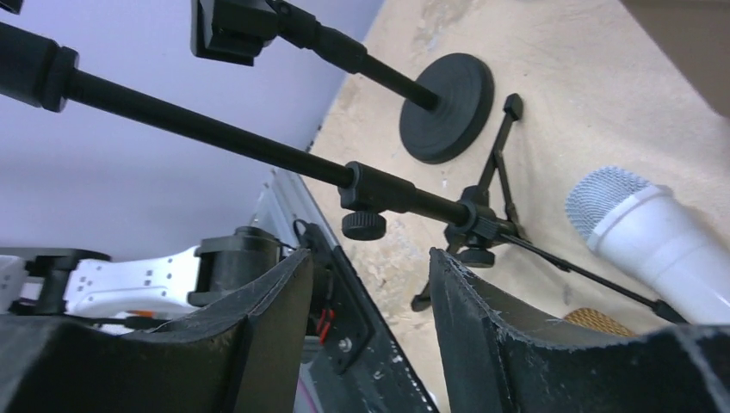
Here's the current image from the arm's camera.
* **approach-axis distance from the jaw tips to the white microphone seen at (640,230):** 0.034m.
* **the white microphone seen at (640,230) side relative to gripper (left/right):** Right.
